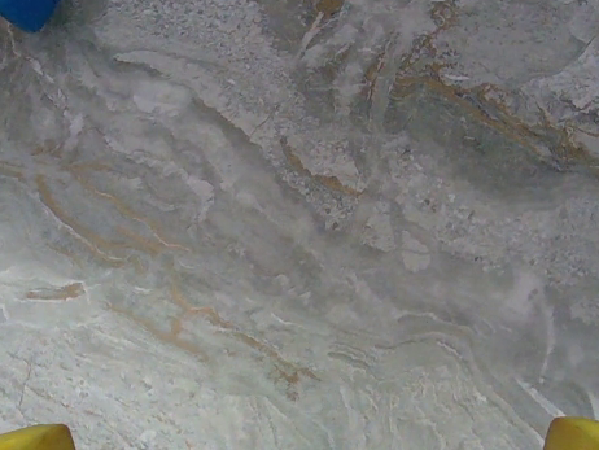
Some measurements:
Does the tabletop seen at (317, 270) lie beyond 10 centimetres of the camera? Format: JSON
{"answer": true}

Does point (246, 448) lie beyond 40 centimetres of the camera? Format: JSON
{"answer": false}

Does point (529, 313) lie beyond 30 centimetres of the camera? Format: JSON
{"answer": false}

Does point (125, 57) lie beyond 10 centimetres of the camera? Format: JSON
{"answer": true}

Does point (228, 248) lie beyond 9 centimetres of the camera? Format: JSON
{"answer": true}

